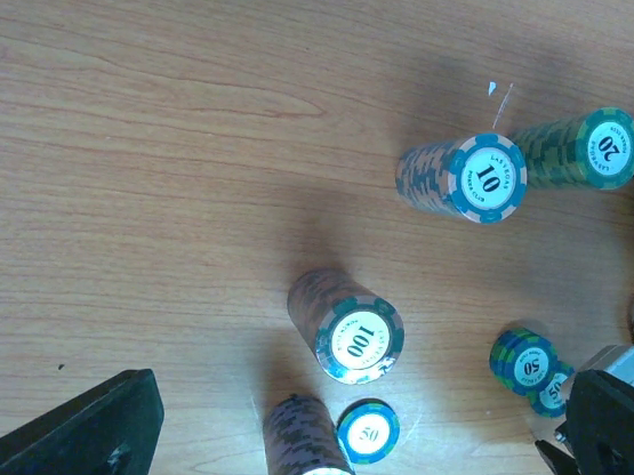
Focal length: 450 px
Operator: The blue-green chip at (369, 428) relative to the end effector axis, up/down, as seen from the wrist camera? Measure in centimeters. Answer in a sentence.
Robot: Looking through the wrist camera, the vertical separation between the gripper's forward line and the blue-green chip at (369, 428) is 14.6 centimeters down.
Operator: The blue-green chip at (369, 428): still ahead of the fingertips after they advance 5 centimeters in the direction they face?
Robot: yes
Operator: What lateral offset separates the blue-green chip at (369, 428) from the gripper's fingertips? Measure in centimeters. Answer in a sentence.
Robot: Seen from the wrist camera, the blue-green chip at (369, 428) is offset from the fingertips by 0.3 centimeters to the right.
